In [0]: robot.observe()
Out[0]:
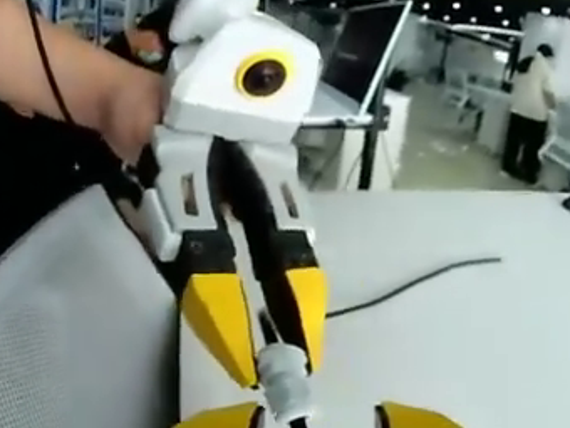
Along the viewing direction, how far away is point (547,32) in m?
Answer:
3.555
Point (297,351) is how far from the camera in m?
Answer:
0.126
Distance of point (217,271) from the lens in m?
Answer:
0.137
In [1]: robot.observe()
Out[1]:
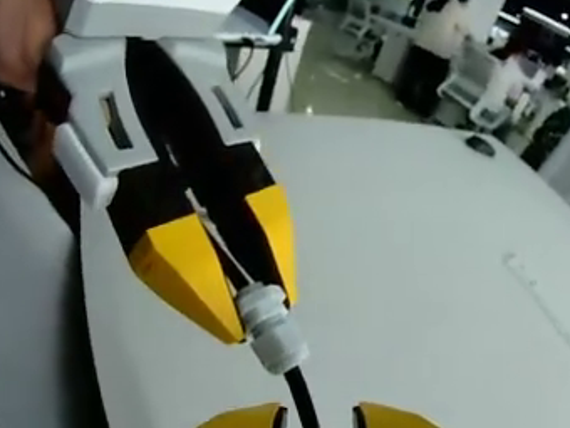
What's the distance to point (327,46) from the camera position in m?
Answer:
4.373
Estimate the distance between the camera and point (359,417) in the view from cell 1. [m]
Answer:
0.089
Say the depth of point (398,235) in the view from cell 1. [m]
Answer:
0.470
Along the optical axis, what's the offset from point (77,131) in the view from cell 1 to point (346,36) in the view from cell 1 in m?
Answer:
4.210
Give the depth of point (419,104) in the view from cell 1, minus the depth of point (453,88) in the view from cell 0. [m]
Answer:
-1.042
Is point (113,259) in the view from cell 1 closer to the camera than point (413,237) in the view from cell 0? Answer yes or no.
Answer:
Yes
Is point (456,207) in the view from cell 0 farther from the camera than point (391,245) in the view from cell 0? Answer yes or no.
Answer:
Yes
